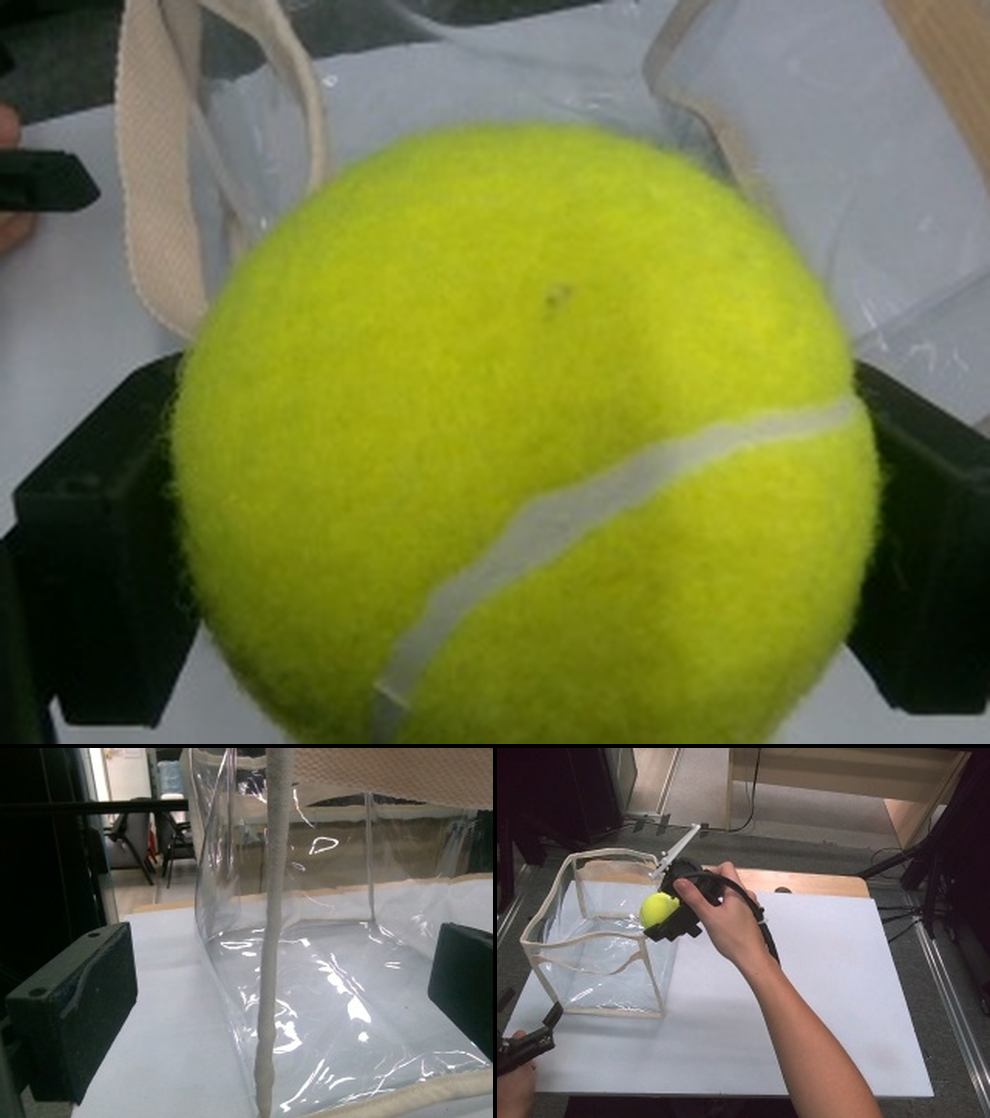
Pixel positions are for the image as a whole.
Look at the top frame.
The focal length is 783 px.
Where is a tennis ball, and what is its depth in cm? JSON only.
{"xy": [526, 469], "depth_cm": 5.0}
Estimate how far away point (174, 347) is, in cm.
35.5
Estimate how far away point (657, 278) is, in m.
0.054
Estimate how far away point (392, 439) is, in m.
0.051
